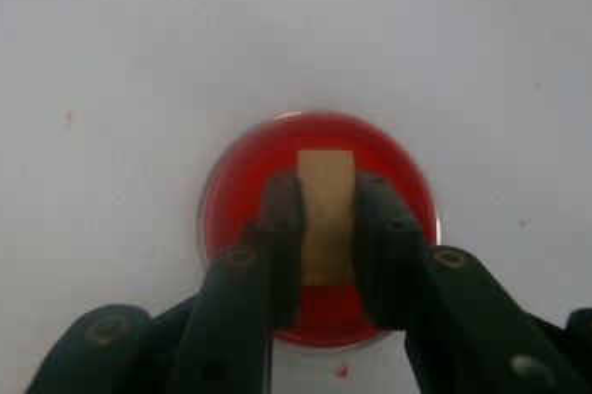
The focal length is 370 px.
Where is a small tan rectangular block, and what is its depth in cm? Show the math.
Location: (327, 212)
Edge pixels: (326, 151), (326, 286)
Span in pixels = 286 - 151 = 135 px
Physical span ≈ 3.5 cm
Distance from the camera = focal length · physical span / span in pixels = 370 · 3.5 / 135 = 9.6 cm
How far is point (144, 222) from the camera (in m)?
0.127
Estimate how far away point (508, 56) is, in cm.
15.6
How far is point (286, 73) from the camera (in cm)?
14.4
